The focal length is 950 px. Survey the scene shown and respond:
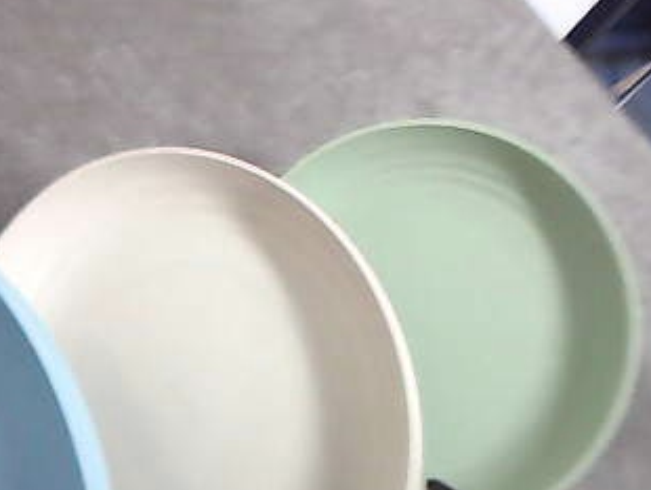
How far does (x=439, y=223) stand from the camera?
0.488m

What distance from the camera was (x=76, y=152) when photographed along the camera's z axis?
1.811 ft

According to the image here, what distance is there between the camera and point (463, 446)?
0.463 meters

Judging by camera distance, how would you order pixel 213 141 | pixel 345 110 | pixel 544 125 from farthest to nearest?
pixel 544 125
pixel 345 110
pixel 213 141

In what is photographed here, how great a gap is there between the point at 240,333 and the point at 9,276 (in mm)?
100

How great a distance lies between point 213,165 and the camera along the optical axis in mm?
345

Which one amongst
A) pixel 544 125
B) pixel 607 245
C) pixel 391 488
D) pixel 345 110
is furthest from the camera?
pixel 544 125

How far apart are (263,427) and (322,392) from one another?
29mm

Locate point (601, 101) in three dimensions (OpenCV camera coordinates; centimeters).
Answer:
(26.5, -13.7, 98.8)

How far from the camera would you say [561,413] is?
45.3cm

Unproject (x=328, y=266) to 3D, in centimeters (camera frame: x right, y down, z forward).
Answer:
(0.1, 0.7, 32.7)

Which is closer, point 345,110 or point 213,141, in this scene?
point 213,141

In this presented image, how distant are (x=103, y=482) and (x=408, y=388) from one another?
0.112 m

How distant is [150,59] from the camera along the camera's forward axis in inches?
25.24

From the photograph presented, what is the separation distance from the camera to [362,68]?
783mm

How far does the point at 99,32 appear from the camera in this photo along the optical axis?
0.631 m

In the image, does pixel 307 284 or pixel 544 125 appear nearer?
pixel 307 284

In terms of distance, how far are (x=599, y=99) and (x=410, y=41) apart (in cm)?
23.4

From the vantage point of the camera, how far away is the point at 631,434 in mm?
680

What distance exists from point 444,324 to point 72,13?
1.084ft

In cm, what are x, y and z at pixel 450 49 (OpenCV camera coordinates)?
(10.8, -17.2, 88.5)

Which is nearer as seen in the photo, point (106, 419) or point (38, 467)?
point (38, 467)

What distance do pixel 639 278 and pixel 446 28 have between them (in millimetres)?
282
